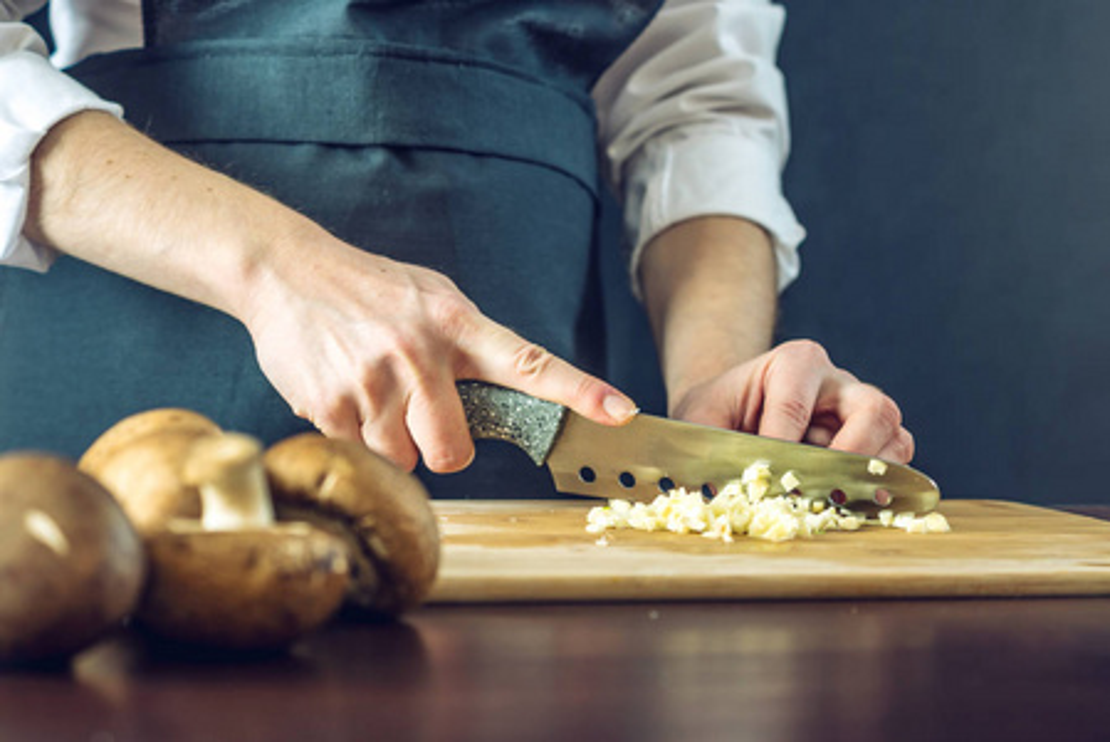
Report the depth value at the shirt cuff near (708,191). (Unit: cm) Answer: The shirt cuff near (708,191) sits about 112.7 cm away.
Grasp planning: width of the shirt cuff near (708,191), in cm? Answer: Something like 10.7 cm.
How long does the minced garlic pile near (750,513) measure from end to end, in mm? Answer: Approximately 159 mm.
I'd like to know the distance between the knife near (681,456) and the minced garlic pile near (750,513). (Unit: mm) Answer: That's roughly 81 mm.
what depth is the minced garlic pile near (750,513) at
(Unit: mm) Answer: 793 mm or so.
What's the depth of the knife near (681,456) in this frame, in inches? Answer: 34.1 in.
